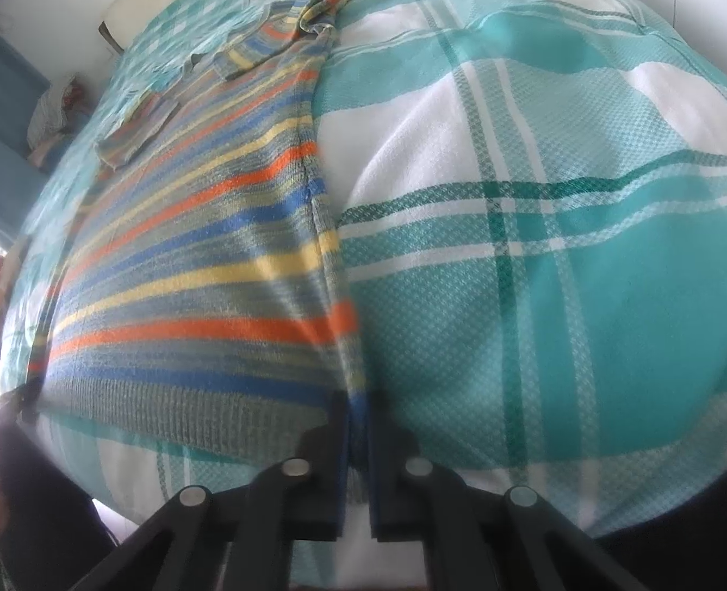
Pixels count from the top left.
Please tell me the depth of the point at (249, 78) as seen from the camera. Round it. About 24 centimetres.
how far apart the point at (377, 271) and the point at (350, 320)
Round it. approx 2 centimetres
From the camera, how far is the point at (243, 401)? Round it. Depth: 12 centimetres.
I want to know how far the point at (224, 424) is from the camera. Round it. Close to 12 centimetres.
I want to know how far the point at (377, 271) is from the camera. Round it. Its depth is about 12 centimetres.
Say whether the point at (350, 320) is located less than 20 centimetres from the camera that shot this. yes
